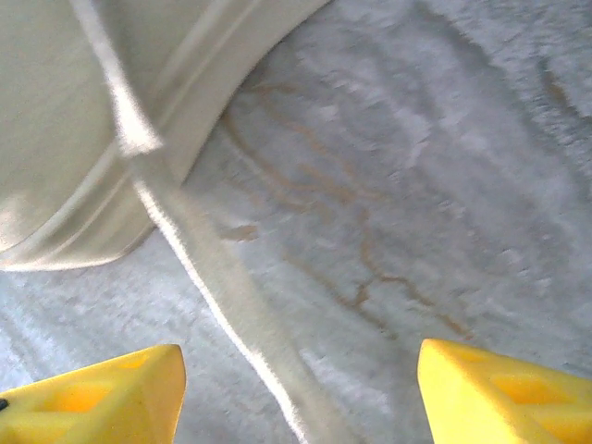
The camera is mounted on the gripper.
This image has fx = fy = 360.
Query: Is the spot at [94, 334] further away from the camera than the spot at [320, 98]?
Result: Yes
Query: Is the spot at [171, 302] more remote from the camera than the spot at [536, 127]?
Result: Yes
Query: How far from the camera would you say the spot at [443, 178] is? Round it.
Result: 0.11 m
